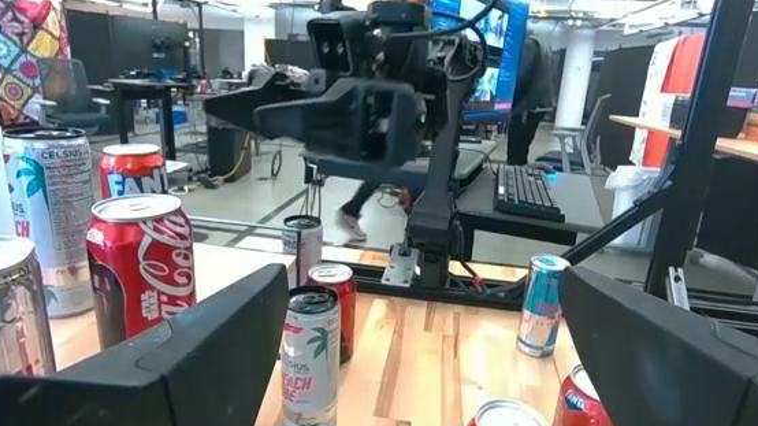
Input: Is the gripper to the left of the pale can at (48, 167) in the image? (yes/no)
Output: no
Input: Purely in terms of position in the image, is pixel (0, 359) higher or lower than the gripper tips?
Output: lower
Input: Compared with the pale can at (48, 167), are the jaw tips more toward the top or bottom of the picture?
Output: bottom
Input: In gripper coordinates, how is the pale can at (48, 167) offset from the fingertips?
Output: left: 10.7in, down: 1.3in, forward: 9.2in
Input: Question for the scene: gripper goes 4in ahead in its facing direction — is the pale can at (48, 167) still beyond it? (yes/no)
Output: yes
